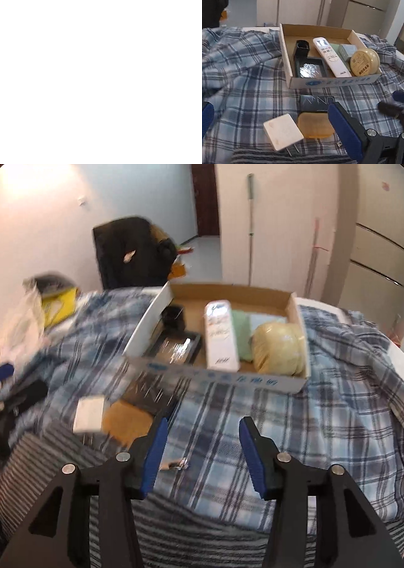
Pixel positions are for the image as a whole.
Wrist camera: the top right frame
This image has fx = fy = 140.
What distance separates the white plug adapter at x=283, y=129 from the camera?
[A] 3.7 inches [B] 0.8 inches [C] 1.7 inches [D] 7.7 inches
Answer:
D
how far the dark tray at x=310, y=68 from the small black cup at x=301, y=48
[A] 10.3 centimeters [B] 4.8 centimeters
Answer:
B
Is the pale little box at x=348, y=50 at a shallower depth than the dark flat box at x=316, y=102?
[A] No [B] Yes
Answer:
A
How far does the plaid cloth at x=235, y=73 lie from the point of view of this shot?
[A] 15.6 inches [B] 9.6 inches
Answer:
B
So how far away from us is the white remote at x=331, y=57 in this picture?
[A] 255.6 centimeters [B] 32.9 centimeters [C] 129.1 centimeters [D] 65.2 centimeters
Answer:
B
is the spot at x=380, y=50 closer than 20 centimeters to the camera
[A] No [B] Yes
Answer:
A
